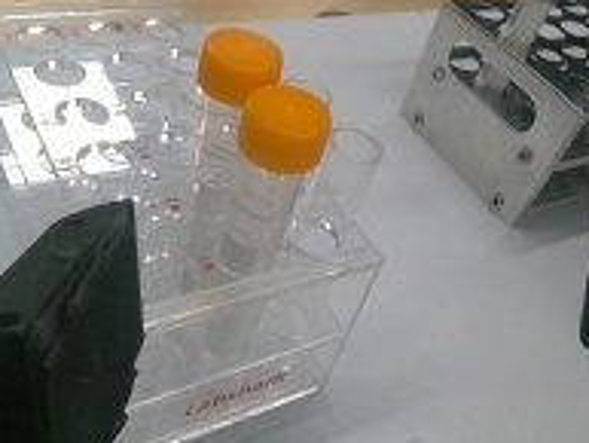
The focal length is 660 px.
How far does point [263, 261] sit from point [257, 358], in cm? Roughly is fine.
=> 4 centimetres
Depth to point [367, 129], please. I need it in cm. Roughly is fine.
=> 38 centimetres
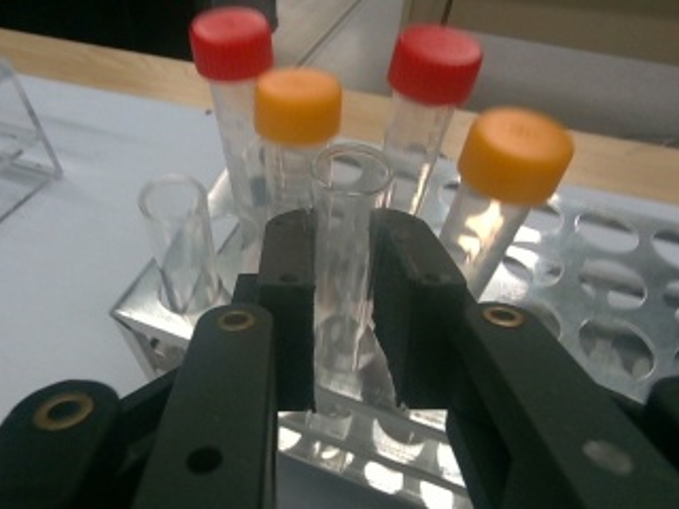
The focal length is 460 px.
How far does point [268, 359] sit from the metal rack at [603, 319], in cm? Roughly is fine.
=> 11 centimetres
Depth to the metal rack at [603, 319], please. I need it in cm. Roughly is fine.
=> 13 centimetres
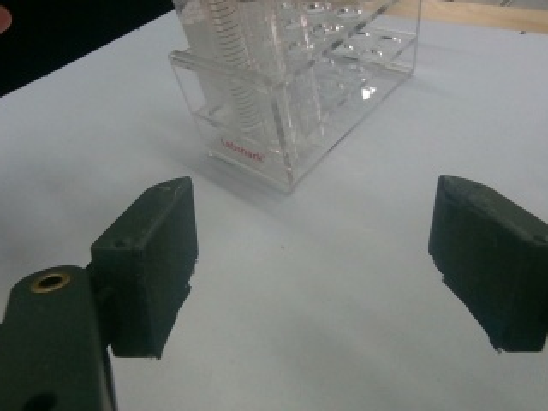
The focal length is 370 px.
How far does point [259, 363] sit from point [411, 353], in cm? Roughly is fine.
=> 6 centimetres
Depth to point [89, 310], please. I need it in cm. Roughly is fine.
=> 6 centimetres
